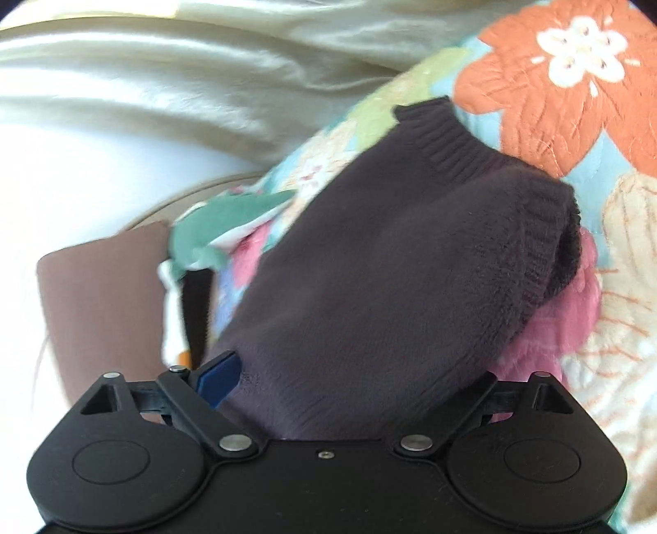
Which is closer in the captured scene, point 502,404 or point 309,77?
point 502,404

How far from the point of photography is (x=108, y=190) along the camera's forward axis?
0.722 m

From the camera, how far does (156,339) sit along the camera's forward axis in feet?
1.868

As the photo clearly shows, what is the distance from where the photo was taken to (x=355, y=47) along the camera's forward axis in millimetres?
340

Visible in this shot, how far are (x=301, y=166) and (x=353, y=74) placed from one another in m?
0.277

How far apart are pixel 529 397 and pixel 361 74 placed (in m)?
0.557

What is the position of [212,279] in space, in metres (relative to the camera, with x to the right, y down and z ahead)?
(-0.239, -0.018, 0.616)

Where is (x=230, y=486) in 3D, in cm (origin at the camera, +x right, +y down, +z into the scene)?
(-1.7, 3.6, 4.5)

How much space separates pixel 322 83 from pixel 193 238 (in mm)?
373

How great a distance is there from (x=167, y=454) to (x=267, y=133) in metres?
0.758

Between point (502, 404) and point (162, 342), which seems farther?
point (162, 342)

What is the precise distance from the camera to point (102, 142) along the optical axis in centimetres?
67.1

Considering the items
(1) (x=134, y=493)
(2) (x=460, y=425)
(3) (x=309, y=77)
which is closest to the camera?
(1) (x=134, y=493)

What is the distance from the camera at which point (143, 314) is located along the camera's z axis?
56.0 centimetres

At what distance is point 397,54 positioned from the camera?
13.26 inches

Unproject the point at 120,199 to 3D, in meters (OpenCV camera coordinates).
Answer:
(-0.616, -0.264, 0.751)

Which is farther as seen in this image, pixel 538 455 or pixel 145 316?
pixel 145 316

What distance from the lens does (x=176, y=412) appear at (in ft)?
0.226

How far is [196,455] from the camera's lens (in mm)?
50

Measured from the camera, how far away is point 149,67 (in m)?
0.423

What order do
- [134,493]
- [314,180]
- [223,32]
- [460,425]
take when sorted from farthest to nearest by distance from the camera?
[223,32], [314,180], [460,425], [134,493]

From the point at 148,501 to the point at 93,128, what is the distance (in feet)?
3.167

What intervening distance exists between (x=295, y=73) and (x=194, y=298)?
494 millimetres
